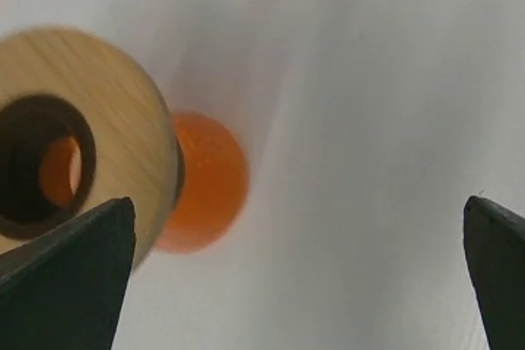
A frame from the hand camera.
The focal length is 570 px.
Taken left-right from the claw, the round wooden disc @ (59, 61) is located 0.100 m to the left.
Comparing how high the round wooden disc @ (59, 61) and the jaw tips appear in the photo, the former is higher.
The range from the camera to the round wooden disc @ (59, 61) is 0.237 m.
